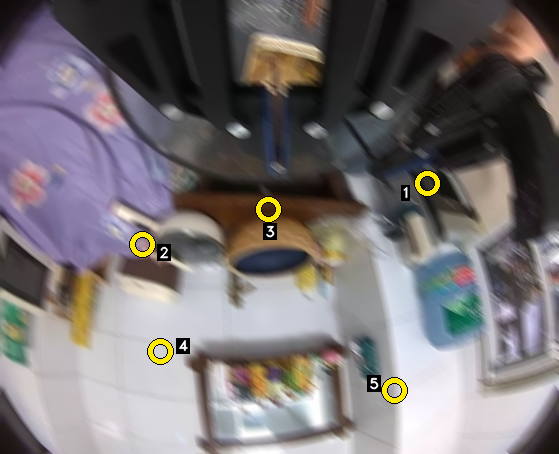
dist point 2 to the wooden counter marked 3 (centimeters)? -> 52.7 cm
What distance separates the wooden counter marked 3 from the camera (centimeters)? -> 81.1 cm
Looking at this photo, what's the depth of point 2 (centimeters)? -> 72.3 cm
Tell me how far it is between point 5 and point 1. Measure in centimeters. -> 89.3 cm
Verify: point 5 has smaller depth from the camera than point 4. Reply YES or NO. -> YES
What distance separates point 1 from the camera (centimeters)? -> 78.2 cm
